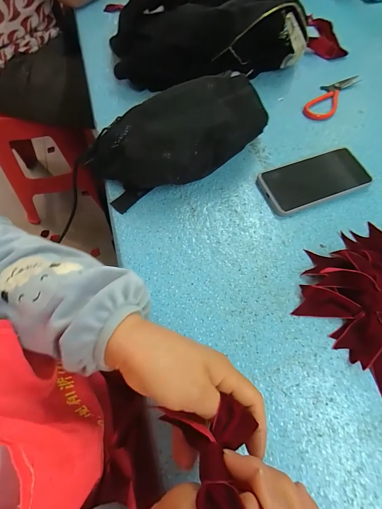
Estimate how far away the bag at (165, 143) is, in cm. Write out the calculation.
Edge pixels: (94, 176), (254, 86)
True span across the view ≈ 25.5 cm
Apparent span = sqrt((254 - 94)^2 + (176 - 86)^2) = 184 px
Focal length ≈ 270 px
Distance from the camera = focal length * true span / apparent span = 270 * 25.5 / 184 = 37.4 cm
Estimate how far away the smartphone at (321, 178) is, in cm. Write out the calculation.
Edge pixels: (264, 197), (360, 163)
True span across the view ≈ 15.4 cm
Apparent span = sqrt((360 - 264)^2 + (197 - 163)^2) = 102 px
Distance from the camera = focal length * true span / apparent span = 270 * 15.4 / 102 = 40.8 cm
